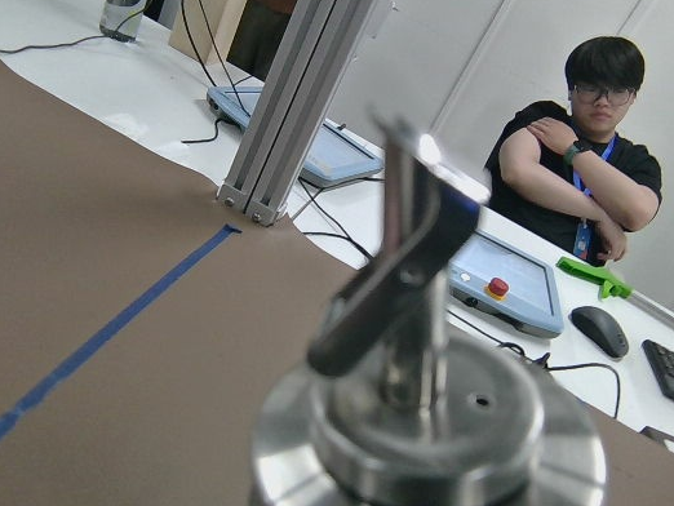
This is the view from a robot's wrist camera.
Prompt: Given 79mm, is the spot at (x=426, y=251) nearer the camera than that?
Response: No

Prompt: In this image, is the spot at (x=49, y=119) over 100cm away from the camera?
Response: No

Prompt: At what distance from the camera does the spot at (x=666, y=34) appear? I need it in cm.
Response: 211.9cm

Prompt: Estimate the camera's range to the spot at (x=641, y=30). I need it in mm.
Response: 2134mm

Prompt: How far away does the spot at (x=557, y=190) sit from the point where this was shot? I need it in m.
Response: 1.481m

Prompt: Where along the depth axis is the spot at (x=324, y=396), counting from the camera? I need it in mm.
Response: 188mm

